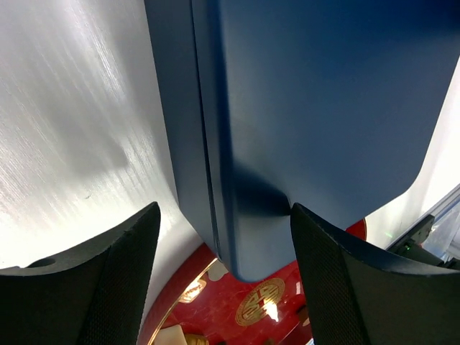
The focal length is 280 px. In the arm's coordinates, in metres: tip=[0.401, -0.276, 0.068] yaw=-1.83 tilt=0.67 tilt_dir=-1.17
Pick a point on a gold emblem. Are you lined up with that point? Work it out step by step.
Gold emblem: at (261, 301)
Going straight down, the gripper lands at: (224, 208)
Offset right in the image ≈ 0.082 m
Offset up in the image ≈ -0.192 m
Image right, in the arm's axes = (cos(yaw), sin(yaw)) = (cos(-1.83), sin(-1.83)) = (-0.256, -0.967)
Image up, in the arm's axes = (-sin(yaw), cos(yaw)) = (0.967, -0.256)
Move = offset right × image right + offset up × image up = 0.082 × (-0.256, -0.967) + (-0.192) × (0.967, -0.256) = (-0.207, -0.030) m
Target = tip + move = (0.401, -0.276) + (-0.207, -0.030) = (0.194, -0.306) m
Length of the move = √((-0.207)² + (-0.030)²) = 0.209 m
Lined up (within 0.02 m)? 0.209 ≥ 0.02, so no
